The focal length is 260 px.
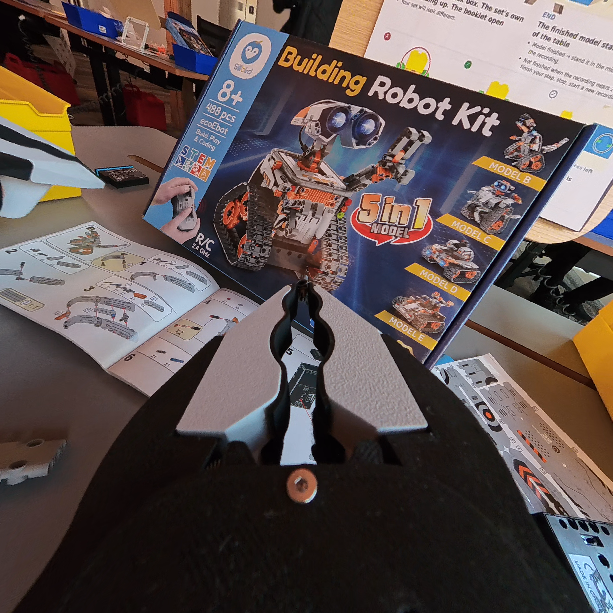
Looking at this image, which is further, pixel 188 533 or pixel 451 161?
pixel 451 161

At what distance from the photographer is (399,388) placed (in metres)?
0.074

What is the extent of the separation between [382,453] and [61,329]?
22.7cm

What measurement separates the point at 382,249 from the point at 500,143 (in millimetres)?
109

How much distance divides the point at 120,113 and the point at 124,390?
3410 mm

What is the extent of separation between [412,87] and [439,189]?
8.8 centimetres

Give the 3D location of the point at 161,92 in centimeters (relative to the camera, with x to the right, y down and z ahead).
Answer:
(-206.2, -304.5, 366.3)

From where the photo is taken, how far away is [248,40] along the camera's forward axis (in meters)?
0.251

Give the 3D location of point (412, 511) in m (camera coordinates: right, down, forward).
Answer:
(0.019, 0.037, 0.047)

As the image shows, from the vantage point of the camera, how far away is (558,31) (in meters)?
0.236

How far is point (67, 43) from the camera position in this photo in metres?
2.696

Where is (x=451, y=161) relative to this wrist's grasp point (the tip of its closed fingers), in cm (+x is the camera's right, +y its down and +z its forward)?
(11.0, -9.6, 4.0)

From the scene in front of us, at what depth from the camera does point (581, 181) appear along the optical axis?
262 millimetres

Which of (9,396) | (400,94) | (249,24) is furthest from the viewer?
(249,24)

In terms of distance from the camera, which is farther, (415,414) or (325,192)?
(325,192)

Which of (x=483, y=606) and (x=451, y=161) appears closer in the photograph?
(x=483, y=606)

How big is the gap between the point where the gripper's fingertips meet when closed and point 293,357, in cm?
10.1

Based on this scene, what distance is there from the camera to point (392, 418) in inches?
2.61

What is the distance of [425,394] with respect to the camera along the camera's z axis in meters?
0.073

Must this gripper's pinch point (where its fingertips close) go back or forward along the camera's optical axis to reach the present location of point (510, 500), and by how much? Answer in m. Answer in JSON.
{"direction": "back", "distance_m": 0.102}

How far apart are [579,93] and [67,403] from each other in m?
0.499

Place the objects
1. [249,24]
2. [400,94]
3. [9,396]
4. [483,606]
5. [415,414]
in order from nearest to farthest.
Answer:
[483,606] < [415,414] < [9,396] < [400,94] < [249,24]

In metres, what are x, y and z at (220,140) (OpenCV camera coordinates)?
(-0.085, -0.164, 0.254)

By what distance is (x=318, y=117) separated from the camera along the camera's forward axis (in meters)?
0.225

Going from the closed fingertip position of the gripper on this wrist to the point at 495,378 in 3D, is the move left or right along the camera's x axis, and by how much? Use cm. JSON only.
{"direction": "right", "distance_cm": 20.8}

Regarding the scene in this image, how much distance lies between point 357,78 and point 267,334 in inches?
9.61

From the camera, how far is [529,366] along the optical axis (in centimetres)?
31.7
